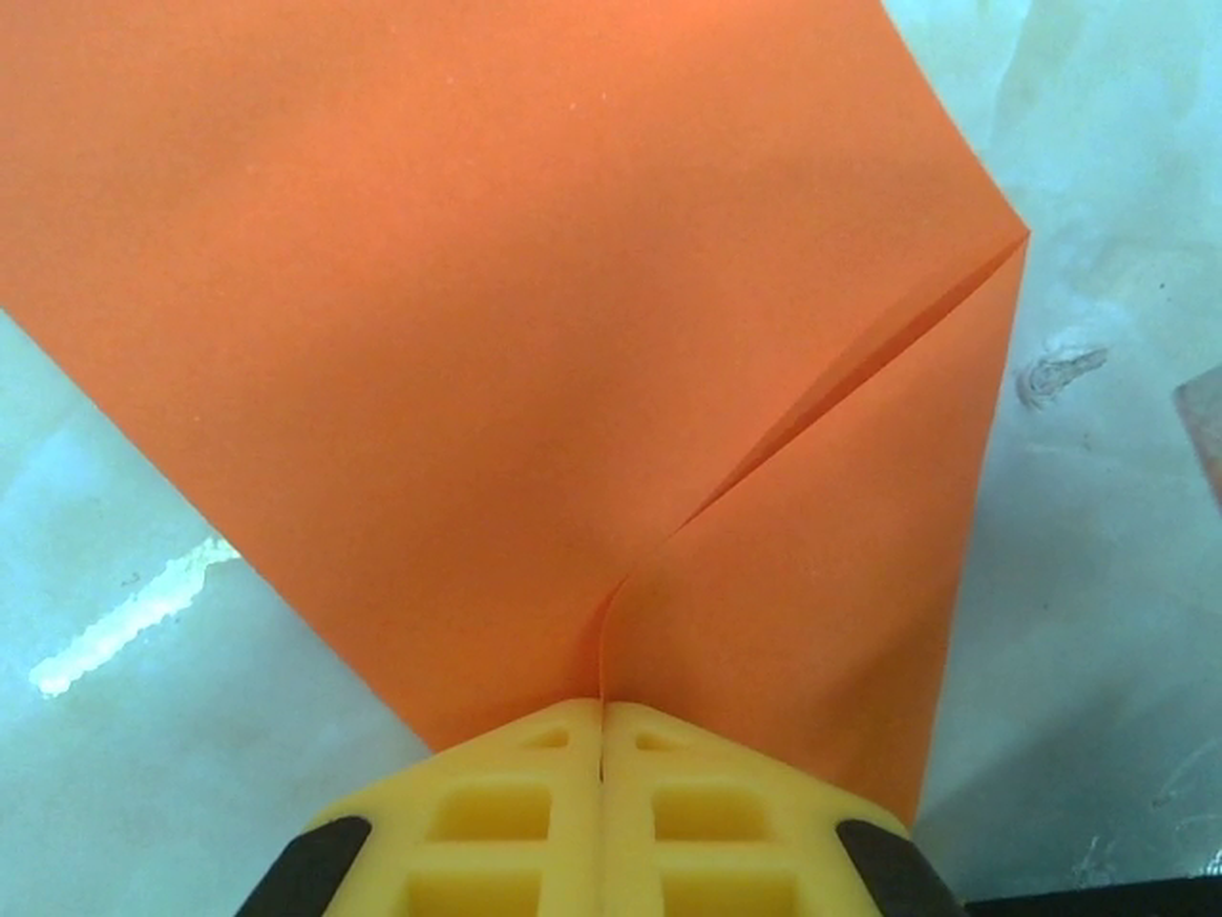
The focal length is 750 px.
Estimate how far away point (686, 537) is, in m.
0.092
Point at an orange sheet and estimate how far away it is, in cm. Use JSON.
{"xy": [499, 310], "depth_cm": 8.4}
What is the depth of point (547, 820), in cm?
7.2
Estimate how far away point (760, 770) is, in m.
0.072
